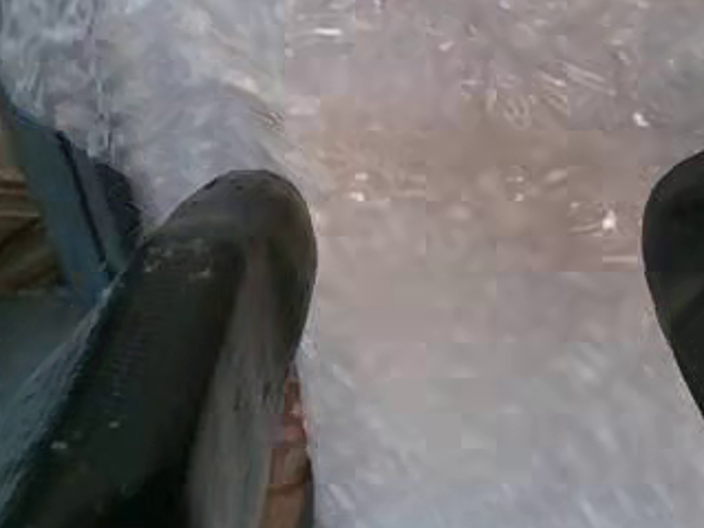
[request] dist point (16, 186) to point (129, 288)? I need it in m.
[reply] The distance is about 0.979 meters.
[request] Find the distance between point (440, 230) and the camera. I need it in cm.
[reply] Point (440, 230) sits about 13.7 centimeters away.
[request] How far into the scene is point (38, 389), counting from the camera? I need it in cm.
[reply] About 6.9 centimeters.
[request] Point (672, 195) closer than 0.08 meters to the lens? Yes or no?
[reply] no
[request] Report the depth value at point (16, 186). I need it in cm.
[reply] Approximately 98.8 centimeters.
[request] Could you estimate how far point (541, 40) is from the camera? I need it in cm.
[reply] The depth is 10.9 centimeters.
